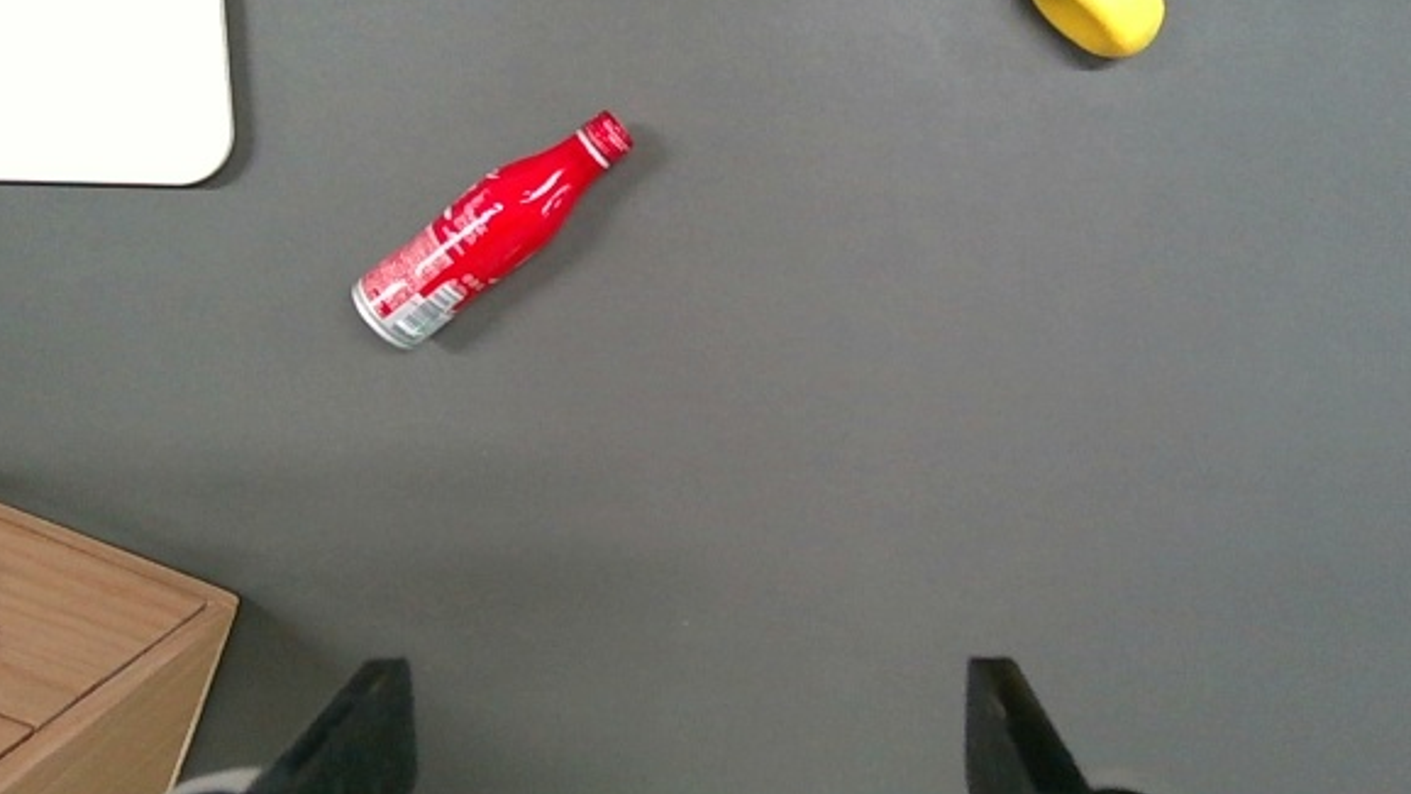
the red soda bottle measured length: 194 millimetres.
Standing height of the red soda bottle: 48 millimetres.
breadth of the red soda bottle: 49 millimetres.
